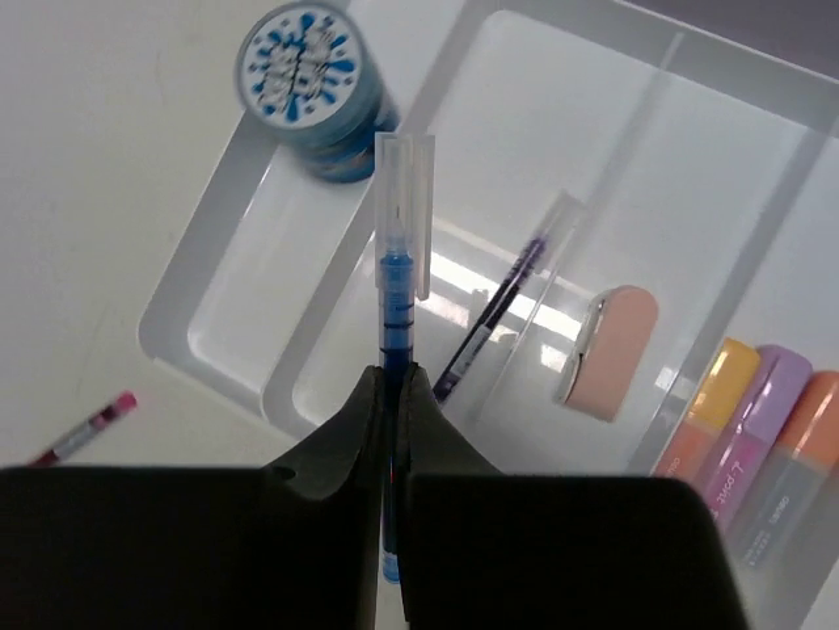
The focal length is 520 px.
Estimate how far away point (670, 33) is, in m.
0.25
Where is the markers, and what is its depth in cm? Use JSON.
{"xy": [760, 420], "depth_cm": 23.9}
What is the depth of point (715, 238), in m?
0.26
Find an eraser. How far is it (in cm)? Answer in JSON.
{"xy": [614, 352], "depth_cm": 23.3}
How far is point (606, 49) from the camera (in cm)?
27.6
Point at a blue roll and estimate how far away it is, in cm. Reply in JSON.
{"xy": [308, 79], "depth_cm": 23.4}
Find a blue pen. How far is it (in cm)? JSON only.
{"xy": [396, 263], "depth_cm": 13.4}
